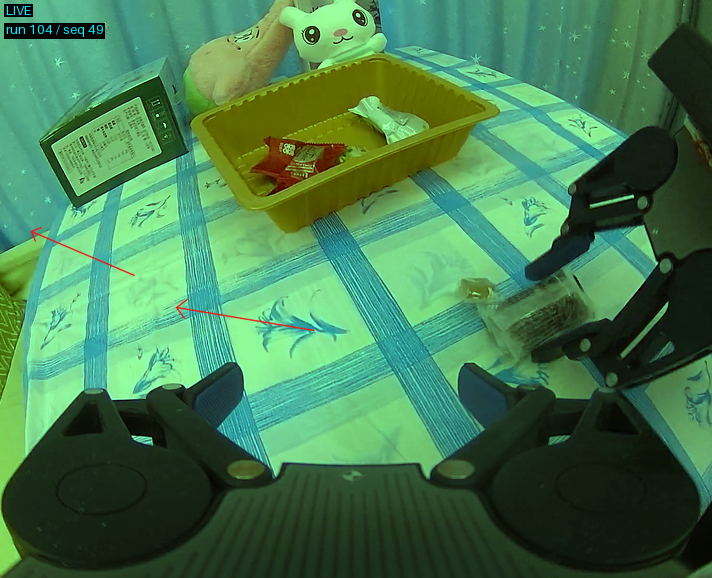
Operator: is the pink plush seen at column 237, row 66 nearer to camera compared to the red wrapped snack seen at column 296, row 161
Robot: No
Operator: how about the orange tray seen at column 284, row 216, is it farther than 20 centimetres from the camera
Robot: Yes
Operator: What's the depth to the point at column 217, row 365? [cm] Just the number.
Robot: 23
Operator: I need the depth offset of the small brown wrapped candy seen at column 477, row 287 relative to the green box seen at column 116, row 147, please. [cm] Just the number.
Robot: -15
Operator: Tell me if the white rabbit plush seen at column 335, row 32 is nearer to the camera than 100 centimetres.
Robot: Yes
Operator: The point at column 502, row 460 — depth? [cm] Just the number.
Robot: 6
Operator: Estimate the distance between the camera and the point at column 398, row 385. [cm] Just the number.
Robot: 21
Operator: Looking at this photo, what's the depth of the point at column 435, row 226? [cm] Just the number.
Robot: 30
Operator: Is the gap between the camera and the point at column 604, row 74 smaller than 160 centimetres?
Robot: Yes
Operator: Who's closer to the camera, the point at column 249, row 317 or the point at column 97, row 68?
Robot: point at column 249, row 317
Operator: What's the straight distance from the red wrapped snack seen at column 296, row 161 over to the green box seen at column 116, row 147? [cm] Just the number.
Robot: 28
